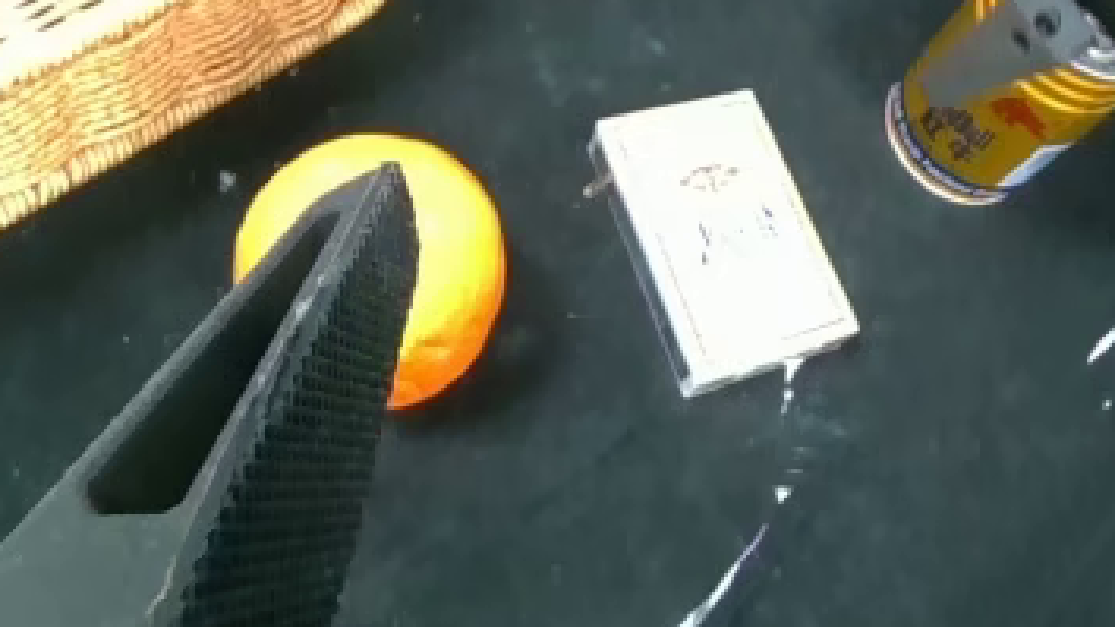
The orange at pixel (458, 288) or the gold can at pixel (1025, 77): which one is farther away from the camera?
gold can
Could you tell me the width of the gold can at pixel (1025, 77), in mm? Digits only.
60
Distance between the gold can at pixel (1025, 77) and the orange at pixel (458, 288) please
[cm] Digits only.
19.7
